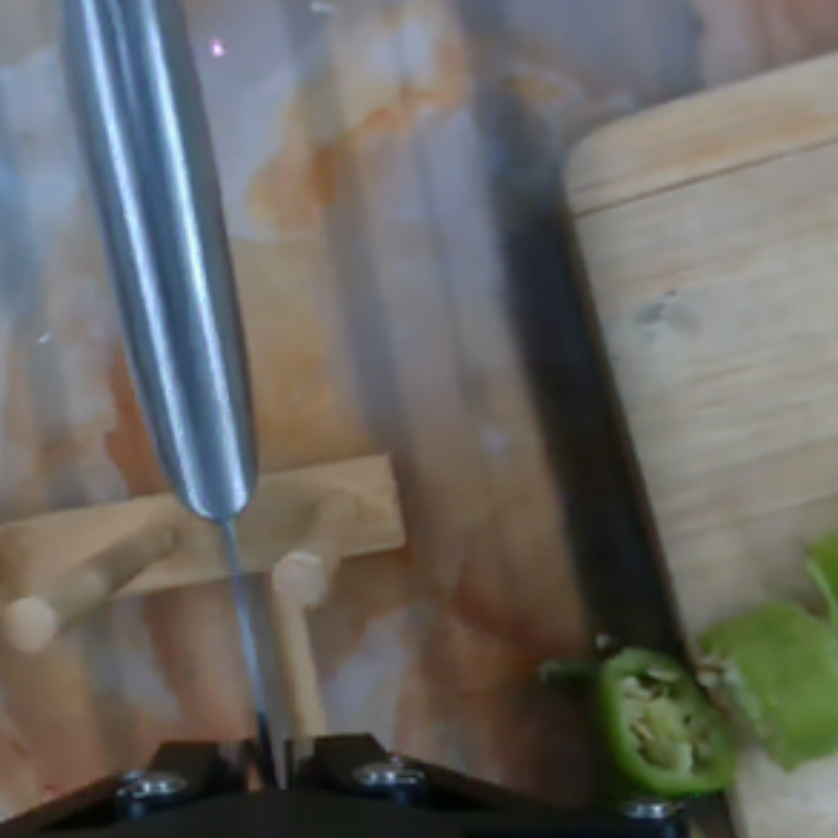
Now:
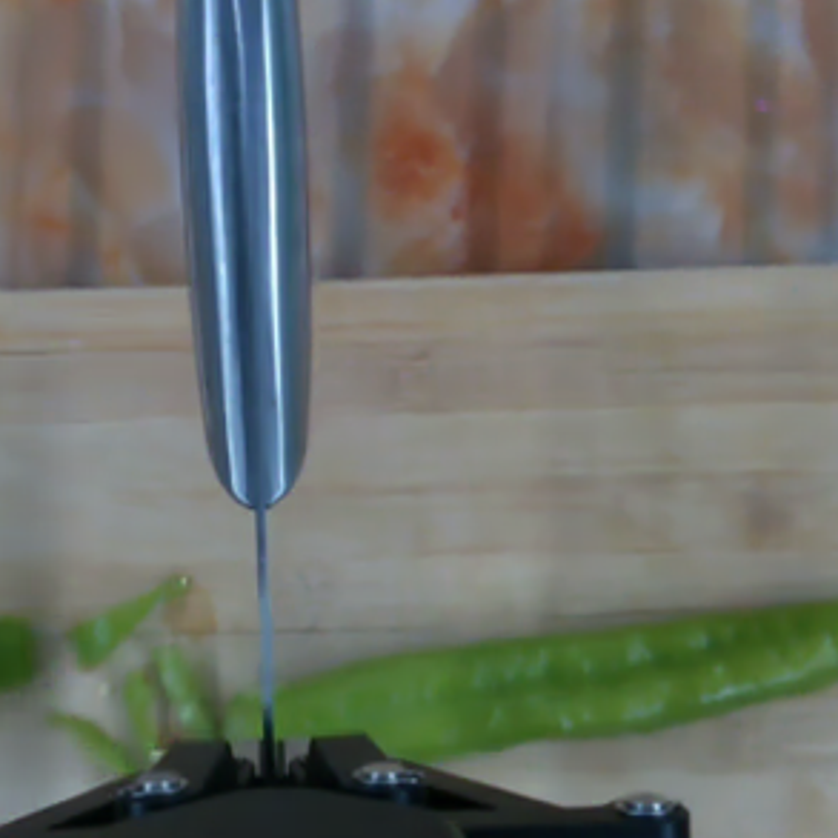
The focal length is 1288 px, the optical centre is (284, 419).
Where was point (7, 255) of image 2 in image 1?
[754, 29]
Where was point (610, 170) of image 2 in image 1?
out of view
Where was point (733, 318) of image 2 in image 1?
out of view
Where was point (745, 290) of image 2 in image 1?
out of view
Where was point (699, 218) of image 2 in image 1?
out of view
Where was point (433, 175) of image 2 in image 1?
out of view
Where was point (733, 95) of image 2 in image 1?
out of view
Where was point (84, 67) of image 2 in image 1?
out of view
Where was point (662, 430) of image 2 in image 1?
out of view
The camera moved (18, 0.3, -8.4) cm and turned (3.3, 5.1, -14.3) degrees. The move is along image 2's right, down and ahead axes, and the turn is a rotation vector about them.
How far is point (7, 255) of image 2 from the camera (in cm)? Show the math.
Same point in image 1: (754, 29)
Lens distortion: small
With the camera's turn undone = (754, 29) rotated by (-3.3, -5.1, 14.3) degrees = (692, 226)
Parallax in x = 692 - 7 = 685 px
Pixels from centre = 692 - 284 = 408 px
Depth = (focal length * move right - pixels from centre * move ahead) / parallax = (1288 * 18 - 408 * (-8.4)) / 685 = (23184 - (-3427.2)) / 685 = 26611.2 / 685 = 38.8 cm
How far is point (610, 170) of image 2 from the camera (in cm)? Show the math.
Same point in image 1: out of view, so can't triangulate
Depth by eye ≈ 38.5 cm
